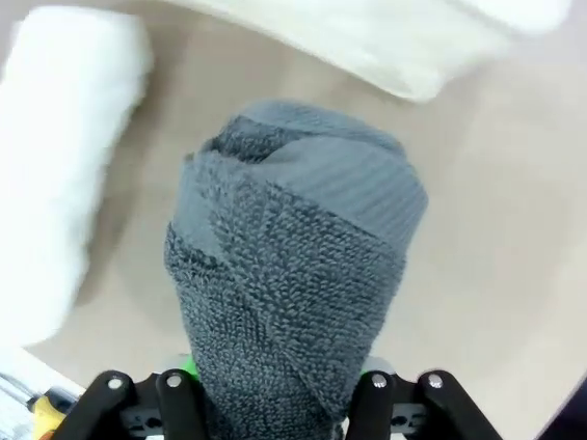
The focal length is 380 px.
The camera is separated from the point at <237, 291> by 8.8 cm.
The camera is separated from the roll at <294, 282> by 8.5 cm.
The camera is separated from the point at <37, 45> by 14.2 cm.
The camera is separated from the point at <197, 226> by 9.0 cm.
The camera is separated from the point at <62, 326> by 25.7 cm.
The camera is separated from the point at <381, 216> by 8.9 cm.
